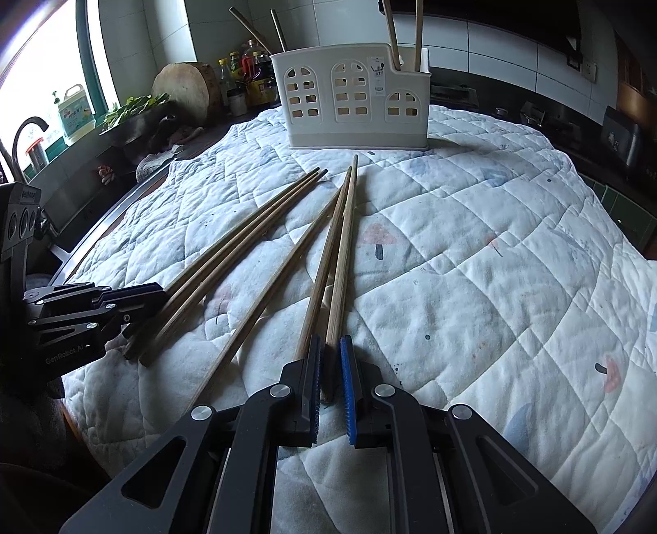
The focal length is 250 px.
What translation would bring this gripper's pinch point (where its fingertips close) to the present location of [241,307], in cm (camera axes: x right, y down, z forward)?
(-5.5, -1.9, 2.3)

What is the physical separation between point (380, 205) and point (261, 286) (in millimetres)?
118

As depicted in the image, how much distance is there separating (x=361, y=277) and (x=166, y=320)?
0.455 ft

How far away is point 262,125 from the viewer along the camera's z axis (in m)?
0.456

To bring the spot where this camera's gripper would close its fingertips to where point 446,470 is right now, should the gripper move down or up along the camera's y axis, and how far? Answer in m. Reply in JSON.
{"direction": "down", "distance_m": 0.020}

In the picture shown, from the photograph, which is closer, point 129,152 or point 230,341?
point 230,341

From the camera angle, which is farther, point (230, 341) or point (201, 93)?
point (201, 93)

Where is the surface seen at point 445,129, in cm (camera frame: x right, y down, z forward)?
(20.1, -25.7, 34.2)

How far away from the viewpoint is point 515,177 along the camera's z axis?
0.228 metres

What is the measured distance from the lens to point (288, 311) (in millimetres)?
146

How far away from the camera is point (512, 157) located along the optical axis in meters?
0.266

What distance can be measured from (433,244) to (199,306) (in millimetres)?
169

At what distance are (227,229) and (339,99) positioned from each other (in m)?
0.204

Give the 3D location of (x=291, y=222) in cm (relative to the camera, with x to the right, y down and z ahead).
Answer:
(-2.9, -4.6, 20.2)

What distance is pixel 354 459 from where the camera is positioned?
9.0 centimetres

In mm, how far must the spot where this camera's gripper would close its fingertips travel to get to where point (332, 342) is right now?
6

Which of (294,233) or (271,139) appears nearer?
(294,233)

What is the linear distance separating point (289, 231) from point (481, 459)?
0.186 metres

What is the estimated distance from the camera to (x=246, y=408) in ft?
0.221

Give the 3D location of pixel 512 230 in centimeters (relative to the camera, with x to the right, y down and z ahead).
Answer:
(15.7, -4.2, 16.9)

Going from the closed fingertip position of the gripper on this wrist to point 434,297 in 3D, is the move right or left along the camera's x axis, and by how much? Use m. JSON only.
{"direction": "right", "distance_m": 0.062}

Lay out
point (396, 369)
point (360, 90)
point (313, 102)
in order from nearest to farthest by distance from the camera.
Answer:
point (396, 369) → point (360, 90) → point (313, 102)

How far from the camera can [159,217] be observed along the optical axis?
25.8 centimetres

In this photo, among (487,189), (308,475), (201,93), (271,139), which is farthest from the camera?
(201,93)

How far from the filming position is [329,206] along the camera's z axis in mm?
205

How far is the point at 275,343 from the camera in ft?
0.435

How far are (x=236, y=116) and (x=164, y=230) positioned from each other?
74.1 cm
